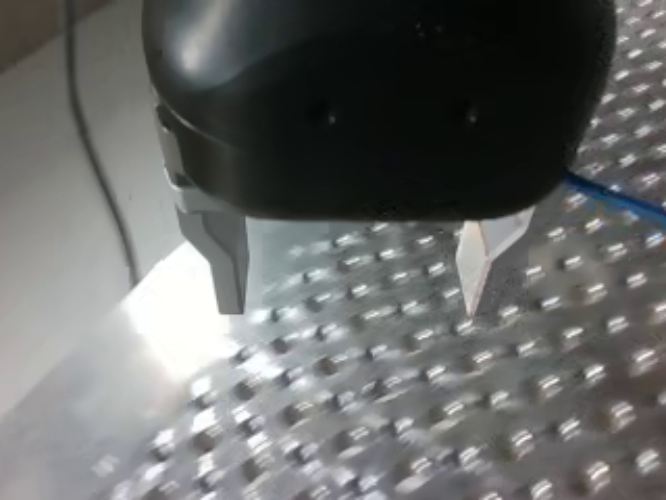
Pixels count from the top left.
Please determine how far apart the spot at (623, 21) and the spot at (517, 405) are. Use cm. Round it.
around 23 cm
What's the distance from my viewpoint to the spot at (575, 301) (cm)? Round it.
around 21 cm
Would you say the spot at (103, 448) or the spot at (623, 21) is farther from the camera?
the spot at (623, 21)
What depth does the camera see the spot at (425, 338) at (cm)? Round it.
around 21 cm
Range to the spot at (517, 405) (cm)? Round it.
around 18 cm
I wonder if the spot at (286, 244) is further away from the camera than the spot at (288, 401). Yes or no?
yes
